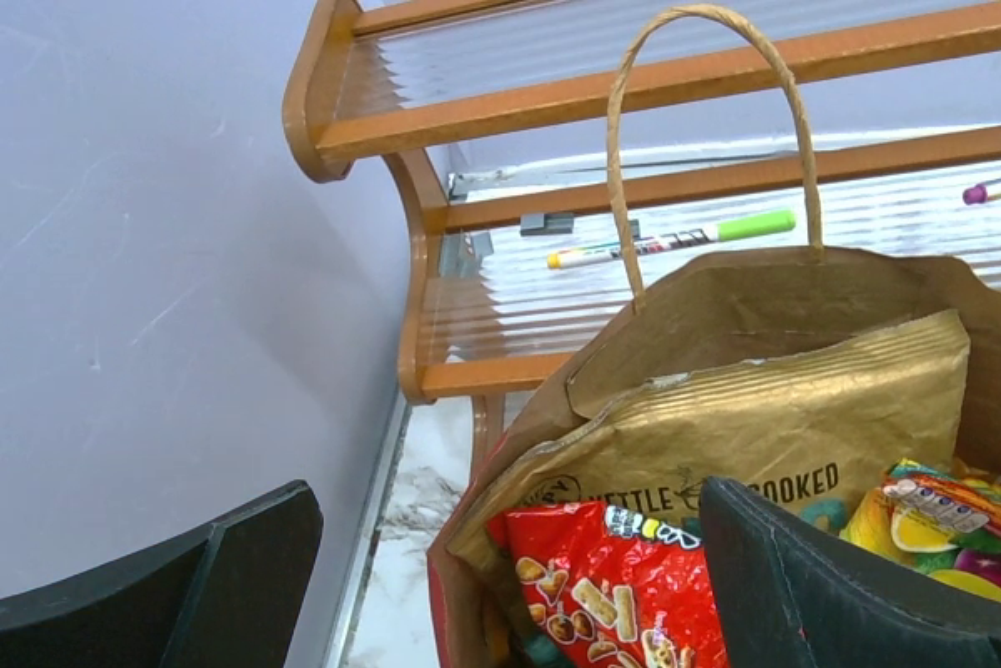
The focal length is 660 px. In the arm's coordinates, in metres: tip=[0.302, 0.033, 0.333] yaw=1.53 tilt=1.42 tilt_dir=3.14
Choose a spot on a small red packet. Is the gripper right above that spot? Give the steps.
Small red packet: at (618, 585)
Spot straight below the gripper: (586, 611)
Offset right in the image: about 0.013 m
Offset up in the image: about 0.008 m
Image right, in the arm's axes = (cos(yaw), sin(yaw)) = (cos(1.53), sin(1.53)) = (0.041, 0.999)
Image up, in the arm's axes = (-sin(yaw), cos(yaw)) = (-0.999, 0.041)
Move = offset right * image right + offset up * image up = 0.013 * (0.041, 0.999) + 0.008 * (-0.999, 0.041) = (-0.007, 0.013) m
Target = tip + move = (0.302, 0.033) + (-0.007, 0.013) = (0.295, 0.046) m
Length of the move = sqrt((-0.007)^2 + 0.013^2) = 0.015 m
Lined up (within 0.02 m)? 0.015 < 0.02, so yes
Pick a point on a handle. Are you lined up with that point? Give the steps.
Handle: at (761, 45)
Spot straight below the gripper: (586, 611)
Offset right in the image: about 0.079 m
Offset up in the image: about 0.134 m
Image right, in the arm's axes = (cos(yaw), sin(yaw)) = (cos(1.53), sin(1.53)) = (0.041, 0.999)
Image up, in the arm's axes = (-sin(yaw), cos(yaw)) = (-0.999, 0.041)
Move = offset right * image right + offset up * image up = 0.079 * (0.041, 0.999) + 0.134 * (-0.999, 0.041) = (-0.131, 0.084) m
Target = tip + move = (0.302, 0.033) + (-0.131, 0.084) = (0.171, 0.117) m
Length of the move = sqrt((-0.131)^2 + 0.084^2) = 0.156 m
Lined up (within 0.02 m)? 0.156 >= 0.02, so no
